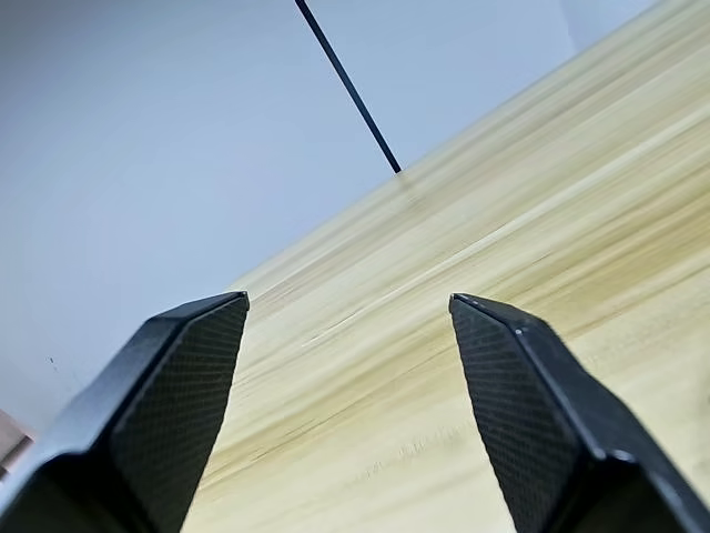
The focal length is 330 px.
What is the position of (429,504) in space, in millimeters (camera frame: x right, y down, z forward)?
(31, 94, 144)

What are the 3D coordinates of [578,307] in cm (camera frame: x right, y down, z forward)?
(12.3, 1.2, 18.7)

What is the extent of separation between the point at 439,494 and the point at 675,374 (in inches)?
4.16

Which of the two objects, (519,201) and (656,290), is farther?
(519,201)

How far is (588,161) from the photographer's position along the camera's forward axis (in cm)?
31.2

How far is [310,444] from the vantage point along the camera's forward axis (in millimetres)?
219

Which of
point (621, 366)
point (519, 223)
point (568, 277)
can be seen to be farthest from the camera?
point (519, 223)

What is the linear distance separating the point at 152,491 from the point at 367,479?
0.14 meters

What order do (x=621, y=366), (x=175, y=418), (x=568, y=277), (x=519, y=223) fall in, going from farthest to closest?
(x=519, y=223) → (x=568, y=277) → (x=621, y=366) → (x=175, y=418)

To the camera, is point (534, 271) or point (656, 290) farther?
point (534, 271)

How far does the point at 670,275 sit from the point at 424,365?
0.14 metres

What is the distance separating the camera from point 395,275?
354 mm

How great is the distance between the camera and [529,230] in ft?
0.90

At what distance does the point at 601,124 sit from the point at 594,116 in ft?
0.16

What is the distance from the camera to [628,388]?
0.14 metres

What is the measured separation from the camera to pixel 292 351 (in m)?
0.35

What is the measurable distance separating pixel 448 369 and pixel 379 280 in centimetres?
17.6

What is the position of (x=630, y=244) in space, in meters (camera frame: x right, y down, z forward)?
(0.162, -0.024, 0.200)

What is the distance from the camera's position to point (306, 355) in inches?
12.80

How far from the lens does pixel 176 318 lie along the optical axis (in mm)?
70

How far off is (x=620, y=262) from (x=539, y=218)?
9.8cm

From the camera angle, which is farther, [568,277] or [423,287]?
[423,287]

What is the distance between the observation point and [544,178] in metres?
0.34
